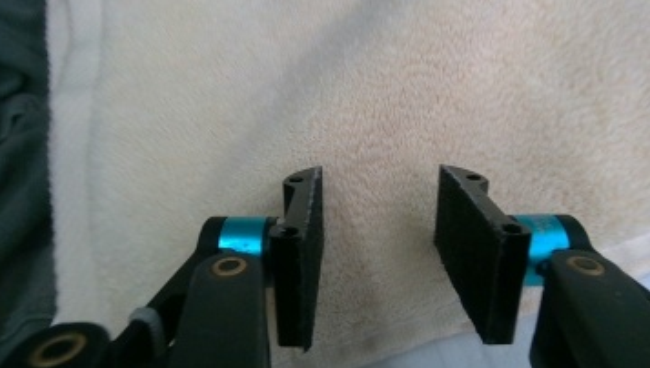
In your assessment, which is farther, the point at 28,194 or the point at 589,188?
the point at 28,194

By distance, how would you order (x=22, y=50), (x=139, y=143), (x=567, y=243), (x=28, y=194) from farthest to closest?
(x=22, y=50), (x=28, y=194), (x=139, y=143), (x=567, y=243)

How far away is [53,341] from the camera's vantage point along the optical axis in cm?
5.6

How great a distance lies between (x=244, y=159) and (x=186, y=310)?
11.0cm

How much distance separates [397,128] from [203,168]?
83mm

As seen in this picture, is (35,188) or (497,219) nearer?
(497,219)

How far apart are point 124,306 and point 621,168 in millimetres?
191

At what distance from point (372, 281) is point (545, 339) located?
78 mm

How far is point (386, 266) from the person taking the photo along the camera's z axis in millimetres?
145

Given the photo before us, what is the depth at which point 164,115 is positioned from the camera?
17.7 centimetres

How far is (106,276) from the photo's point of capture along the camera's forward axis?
0.154 m

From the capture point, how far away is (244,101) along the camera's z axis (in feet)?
0.579

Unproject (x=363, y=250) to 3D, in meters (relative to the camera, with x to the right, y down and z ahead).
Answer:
(0.014, 0.025, 0.146)

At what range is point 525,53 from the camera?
0.164 m

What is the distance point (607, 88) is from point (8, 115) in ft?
1.029

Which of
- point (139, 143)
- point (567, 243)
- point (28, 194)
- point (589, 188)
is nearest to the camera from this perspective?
point (567, 243)

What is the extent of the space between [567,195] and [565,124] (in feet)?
0.093

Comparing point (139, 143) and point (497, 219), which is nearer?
point (497, 219)

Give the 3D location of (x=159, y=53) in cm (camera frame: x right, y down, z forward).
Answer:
(-7.7, -6.1, 18.7)

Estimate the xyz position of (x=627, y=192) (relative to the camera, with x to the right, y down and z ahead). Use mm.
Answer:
(112, 3, 141)

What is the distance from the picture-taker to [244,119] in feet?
0.568

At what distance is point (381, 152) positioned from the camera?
160 millimetres

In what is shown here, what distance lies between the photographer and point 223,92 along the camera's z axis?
179 mm
